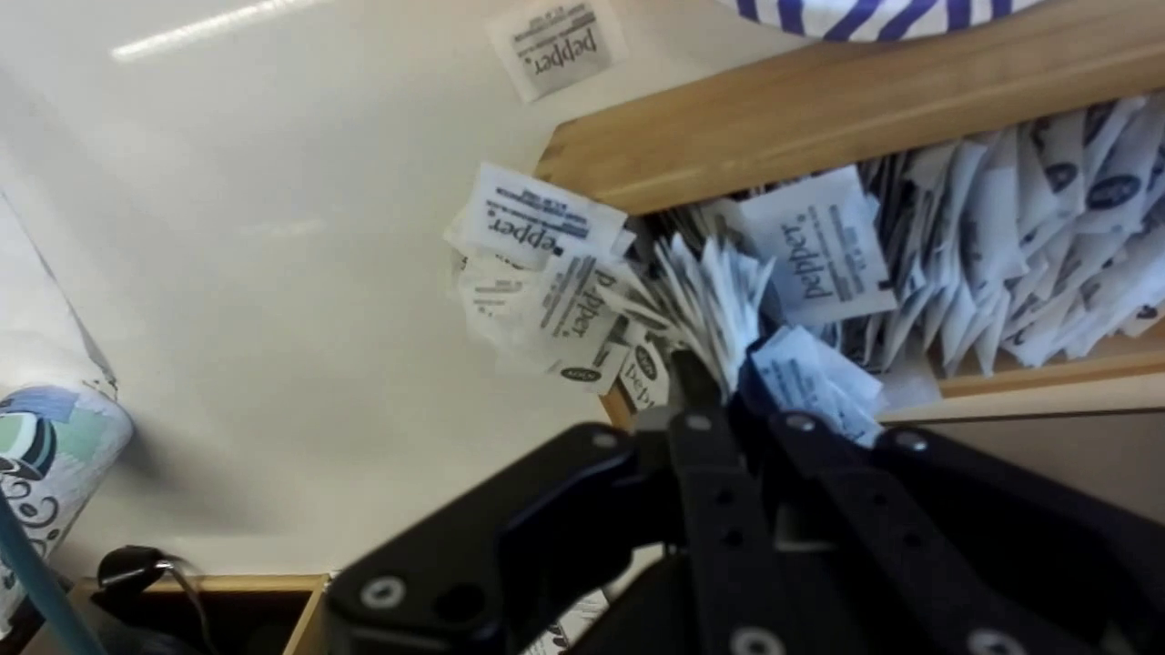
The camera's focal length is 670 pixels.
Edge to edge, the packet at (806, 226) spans 0.023 m.
